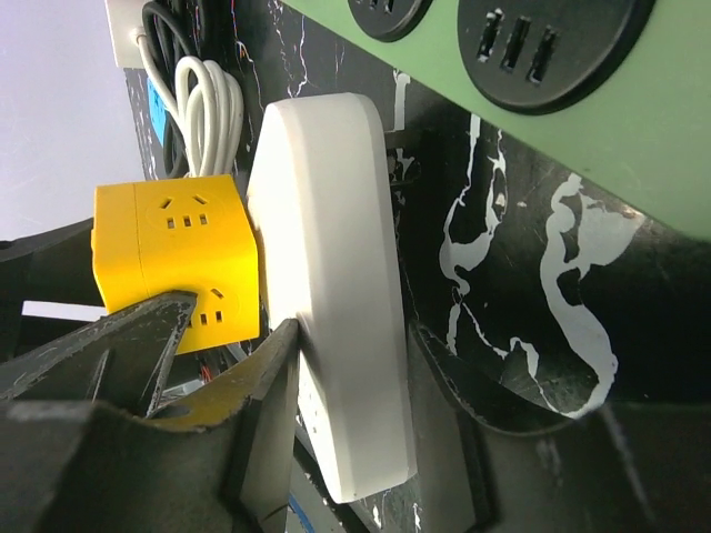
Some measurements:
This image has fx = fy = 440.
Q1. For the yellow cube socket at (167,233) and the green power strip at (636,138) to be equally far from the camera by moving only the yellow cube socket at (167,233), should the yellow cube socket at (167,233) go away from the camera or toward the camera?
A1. toward the camera

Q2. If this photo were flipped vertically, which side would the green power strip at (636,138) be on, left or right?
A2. right

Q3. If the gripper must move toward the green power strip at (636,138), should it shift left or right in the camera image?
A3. right

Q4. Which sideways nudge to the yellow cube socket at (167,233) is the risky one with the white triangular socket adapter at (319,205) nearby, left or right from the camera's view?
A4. right

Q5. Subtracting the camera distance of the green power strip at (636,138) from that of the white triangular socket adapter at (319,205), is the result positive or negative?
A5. positive

